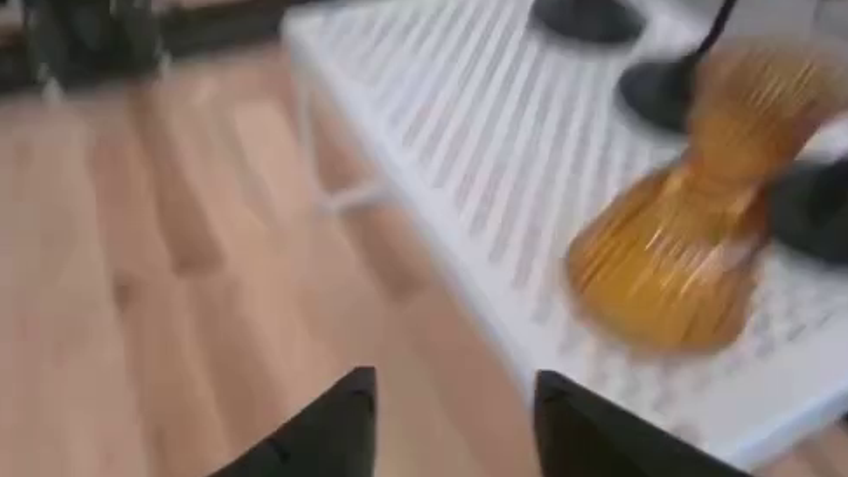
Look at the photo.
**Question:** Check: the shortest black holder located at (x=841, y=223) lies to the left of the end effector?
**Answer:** No

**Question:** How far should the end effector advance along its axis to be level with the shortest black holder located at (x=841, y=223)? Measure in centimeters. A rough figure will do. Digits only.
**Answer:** 12

